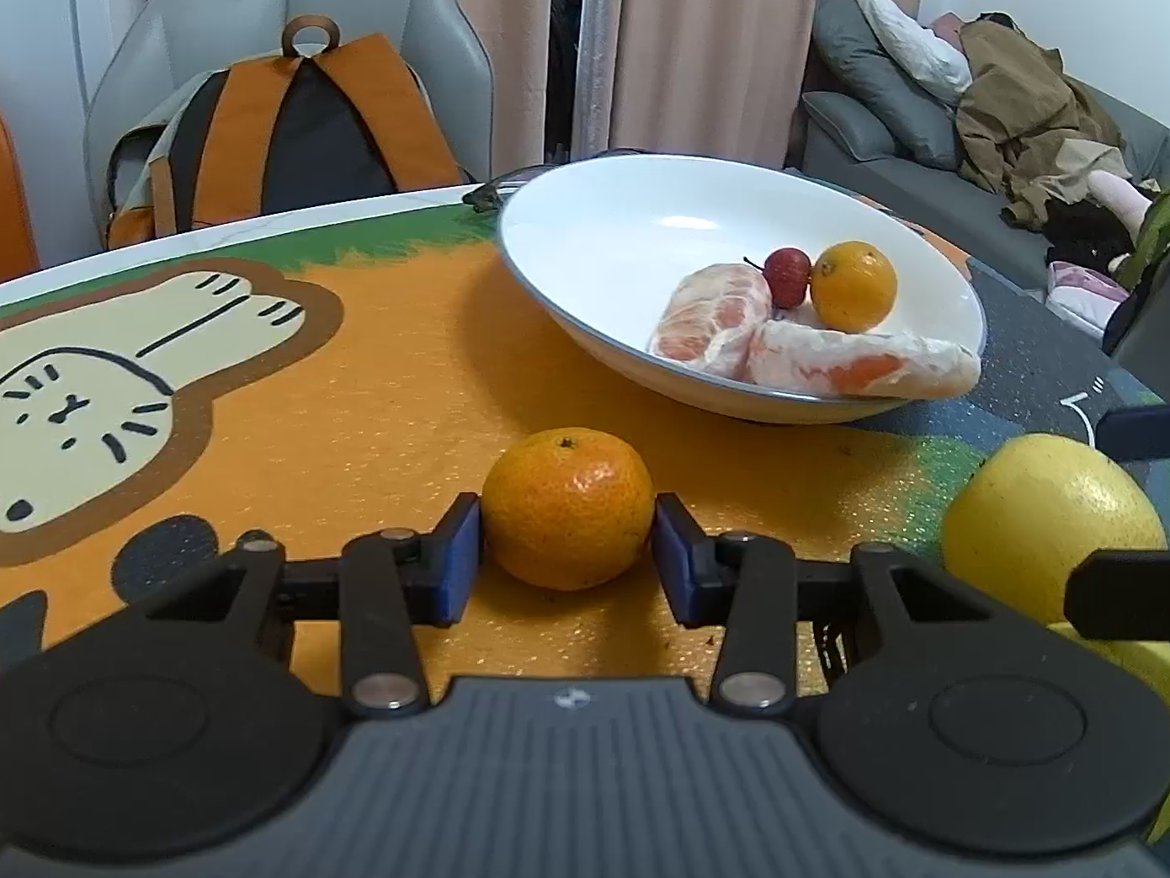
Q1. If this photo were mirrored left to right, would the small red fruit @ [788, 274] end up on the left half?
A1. yes

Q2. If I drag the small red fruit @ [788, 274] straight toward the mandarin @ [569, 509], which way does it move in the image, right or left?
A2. left

